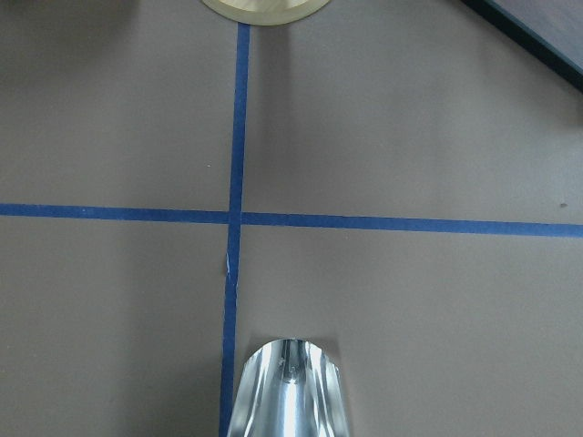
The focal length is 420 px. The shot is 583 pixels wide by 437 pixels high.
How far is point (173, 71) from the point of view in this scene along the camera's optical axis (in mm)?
346

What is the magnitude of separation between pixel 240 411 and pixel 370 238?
0.17 metres

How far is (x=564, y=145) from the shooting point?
0.34m

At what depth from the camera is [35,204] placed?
34.5cm

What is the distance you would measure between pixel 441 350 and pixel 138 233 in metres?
0.26

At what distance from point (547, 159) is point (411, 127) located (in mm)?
112

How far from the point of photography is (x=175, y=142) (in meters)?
0.34

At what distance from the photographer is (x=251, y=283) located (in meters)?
0.34

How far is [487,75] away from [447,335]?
8.39 inches

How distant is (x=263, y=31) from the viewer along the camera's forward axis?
1.133 feet

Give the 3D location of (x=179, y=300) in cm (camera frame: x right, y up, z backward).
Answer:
(-9.0, -6.8, -34.0)

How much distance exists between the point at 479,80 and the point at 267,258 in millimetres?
225

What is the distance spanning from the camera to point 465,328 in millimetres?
335

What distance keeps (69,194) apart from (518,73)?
379 millimetres

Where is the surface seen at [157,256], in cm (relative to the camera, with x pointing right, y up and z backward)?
(-10.9, -3.2, -34.2)

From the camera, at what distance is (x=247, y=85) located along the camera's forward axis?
34.4 cm

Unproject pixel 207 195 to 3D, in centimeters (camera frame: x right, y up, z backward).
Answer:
(-6.9, 1.8, -34.2)

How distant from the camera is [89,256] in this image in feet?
1.12
